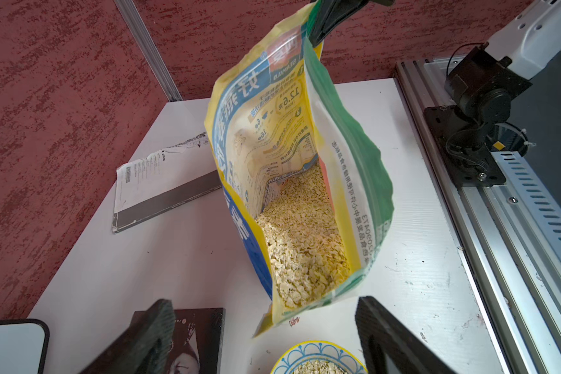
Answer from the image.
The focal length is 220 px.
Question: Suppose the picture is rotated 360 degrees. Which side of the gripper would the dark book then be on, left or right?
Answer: Left.

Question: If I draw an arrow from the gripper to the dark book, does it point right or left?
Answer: Left.

